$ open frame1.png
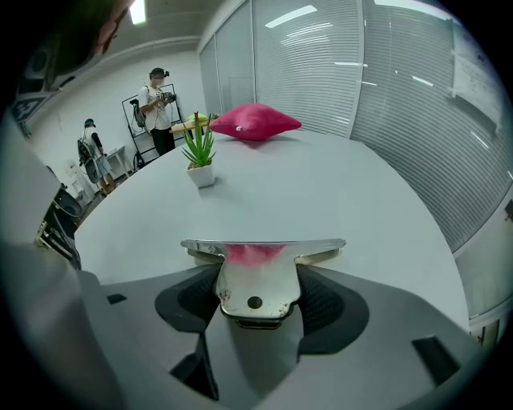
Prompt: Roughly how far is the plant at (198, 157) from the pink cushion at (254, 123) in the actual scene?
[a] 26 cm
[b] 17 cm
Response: a

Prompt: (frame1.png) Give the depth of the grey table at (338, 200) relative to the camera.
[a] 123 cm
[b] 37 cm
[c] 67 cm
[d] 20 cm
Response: d

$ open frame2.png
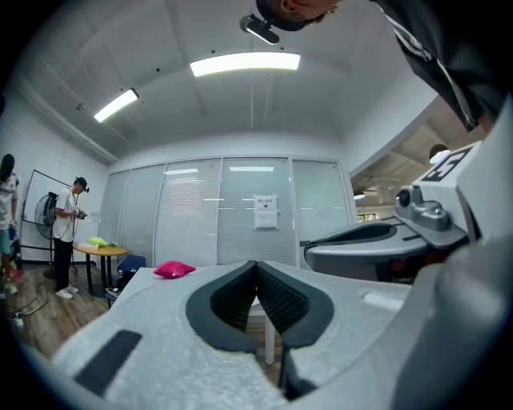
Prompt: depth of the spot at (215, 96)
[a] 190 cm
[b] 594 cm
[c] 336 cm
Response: a

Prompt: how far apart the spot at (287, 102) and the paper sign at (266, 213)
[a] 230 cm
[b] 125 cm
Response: a

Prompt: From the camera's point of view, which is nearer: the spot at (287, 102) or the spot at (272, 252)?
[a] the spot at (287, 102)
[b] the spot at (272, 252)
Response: b

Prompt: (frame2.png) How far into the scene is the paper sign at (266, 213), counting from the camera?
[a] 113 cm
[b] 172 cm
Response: b

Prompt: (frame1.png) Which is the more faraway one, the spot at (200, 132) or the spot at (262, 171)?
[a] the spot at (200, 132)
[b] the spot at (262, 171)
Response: b

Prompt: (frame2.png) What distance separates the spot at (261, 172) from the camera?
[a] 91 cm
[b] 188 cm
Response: b

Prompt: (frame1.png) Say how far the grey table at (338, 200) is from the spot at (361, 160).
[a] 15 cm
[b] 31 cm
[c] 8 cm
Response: b

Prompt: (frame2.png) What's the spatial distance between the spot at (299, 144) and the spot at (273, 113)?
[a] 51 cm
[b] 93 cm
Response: b

